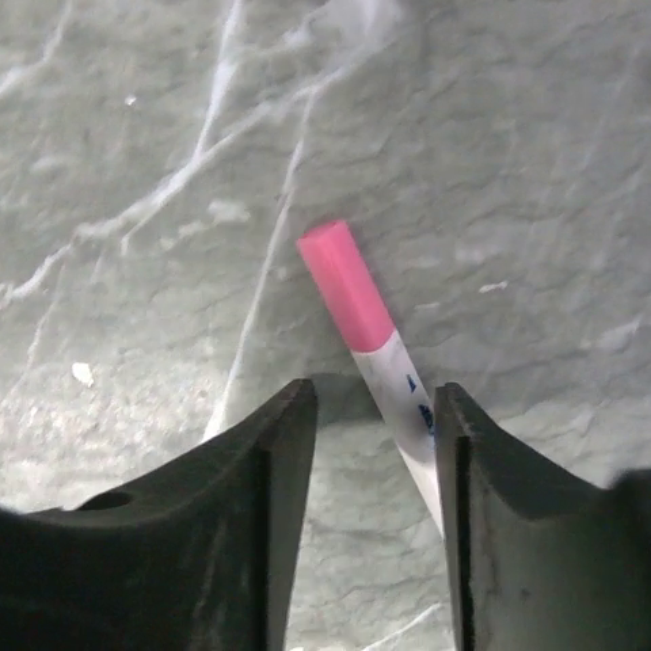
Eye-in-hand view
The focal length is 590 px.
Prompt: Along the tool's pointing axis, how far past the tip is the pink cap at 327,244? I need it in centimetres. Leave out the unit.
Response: 1.7

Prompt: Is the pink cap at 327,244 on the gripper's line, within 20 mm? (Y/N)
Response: N

